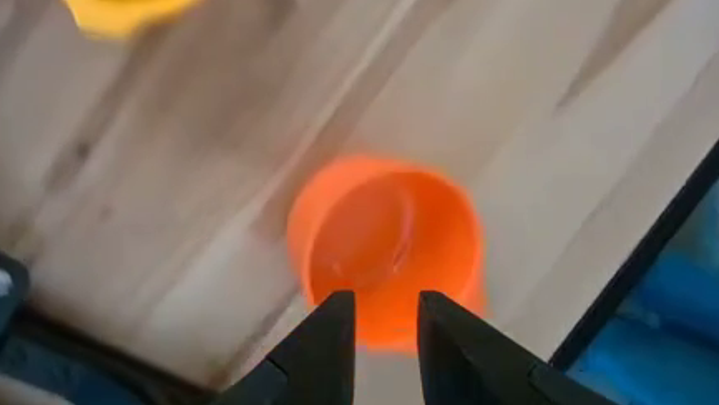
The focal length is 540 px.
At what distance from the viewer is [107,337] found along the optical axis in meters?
0.251

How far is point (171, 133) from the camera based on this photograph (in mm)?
237

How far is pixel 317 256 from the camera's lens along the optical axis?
0.276 metres

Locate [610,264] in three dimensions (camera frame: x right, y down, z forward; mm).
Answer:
(168, 42, 362)

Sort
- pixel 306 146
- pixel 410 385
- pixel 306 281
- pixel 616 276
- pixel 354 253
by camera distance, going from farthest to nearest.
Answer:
pixel 616 276 → pixel 410 385 → pixel 354 253 → pixel 306 146 → pixel 306 281

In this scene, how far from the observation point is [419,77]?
0.274 m

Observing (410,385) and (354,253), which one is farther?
(410,385)

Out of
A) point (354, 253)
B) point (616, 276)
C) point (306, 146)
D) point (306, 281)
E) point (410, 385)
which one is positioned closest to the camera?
point (306, 281)

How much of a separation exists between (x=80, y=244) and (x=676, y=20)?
34.8 centimetres

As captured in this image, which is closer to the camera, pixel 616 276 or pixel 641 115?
pixel 641 115

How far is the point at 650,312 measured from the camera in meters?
0.383

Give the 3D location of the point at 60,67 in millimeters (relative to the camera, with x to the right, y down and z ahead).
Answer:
(-121, -55, 214)

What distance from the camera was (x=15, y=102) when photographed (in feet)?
0.694

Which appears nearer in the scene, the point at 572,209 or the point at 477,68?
the point at 477,68

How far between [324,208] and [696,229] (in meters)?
0.294

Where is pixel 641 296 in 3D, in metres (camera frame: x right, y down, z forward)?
(0.198, 0.066, 0.378)

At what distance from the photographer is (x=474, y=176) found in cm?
30.3

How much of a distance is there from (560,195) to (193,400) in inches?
9.43

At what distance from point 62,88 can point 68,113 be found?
10mm

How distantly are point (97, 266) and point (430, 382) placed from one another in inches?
7.82

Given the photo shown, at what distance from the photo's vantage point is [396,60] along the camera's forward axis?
10.50 inches

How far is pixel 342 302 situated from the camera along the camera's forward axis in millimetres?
99

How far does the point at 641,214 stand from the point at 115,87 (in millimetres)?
325
